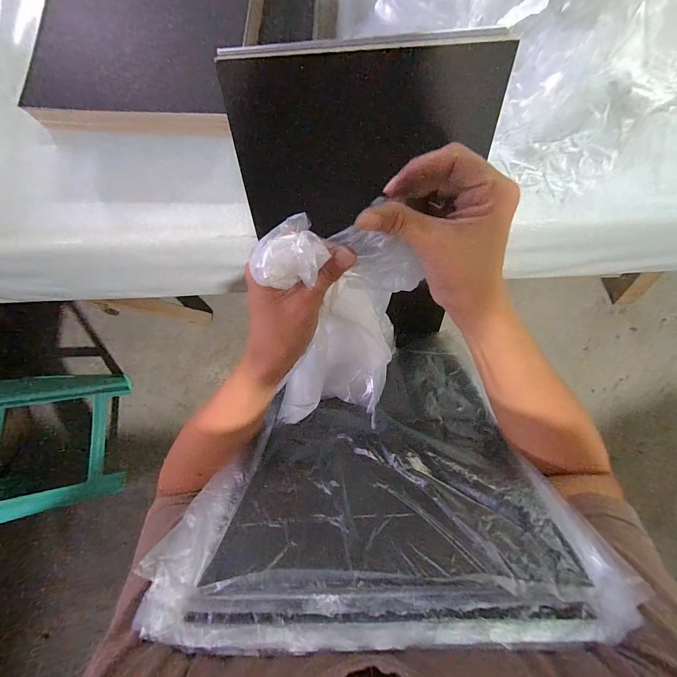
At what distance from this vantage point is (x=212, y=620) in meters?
0.202

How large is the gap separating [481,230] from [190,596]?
11.73 inches

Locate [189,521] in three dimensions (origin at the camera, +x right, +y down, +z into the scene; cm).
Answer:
(-11.1, 13.7, 24.1)

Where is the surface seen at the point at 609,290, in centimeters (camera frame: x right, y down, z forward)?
(92.6, -16.3, 110.3)

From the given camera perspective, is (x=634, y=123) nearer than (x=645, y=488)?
Yes

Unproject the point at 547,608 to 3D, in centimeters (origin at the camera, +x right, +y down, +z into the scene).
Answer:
(12.4, 16.0, 19.1)

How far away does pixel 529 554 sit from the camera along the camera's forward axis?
21.7cm

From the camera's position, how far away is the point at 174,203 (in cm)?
44.3

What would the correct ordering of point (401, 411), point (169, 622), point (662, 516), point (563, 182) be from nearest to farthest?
1. point (169, 622)
2. point (401, 411)
3. point (563, 182)
4. point (662, 516)

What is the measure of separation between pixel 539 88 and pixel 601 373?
108.7cm

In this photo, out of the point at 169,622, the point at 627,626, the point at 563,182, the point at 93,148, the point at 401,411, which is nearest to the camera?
the point at 627,626

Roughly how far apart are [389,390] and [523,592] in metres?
0.208

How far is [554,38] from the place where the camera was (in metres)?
0.383

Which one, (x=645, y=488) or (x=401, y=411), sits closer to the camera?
(x=401, y=411)

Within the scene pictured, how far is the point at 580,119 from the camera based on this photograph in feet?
1.341

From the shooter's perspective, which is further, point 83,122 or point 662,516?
point 662,516

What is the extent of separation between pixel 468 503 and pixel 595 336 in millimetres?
1190

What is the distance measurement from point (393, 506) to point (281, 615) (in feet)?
0.340

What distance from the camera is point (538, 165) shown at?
1.311 ft

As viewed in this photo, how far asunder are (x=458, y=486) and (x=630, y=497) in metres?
1.325

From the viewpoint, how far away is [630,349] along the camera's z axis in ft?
3.689

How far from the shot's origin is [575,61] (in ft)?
1.217

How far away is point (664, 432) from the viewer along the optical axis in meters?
1.112
